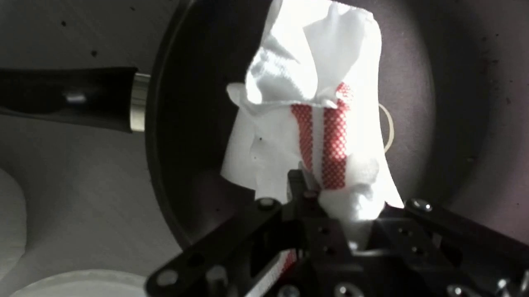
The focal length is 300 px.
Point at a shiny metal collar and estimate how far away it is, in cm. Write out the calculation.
Location: (138, 102)
Endpoints: (135, 131), (142, 73)
Apparent size = sqrt((142 - 135)**2 + (131 - 73)**2) = 58 px
Actual size ~ 3.8 cm
Distance = focal length * actual size / apparent size = 300 * 3.8 / 58 = 19.7 cm
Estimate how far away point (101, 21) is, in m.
0.22
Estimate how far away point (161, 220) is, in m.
0.27
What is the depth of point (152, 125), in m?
0.19
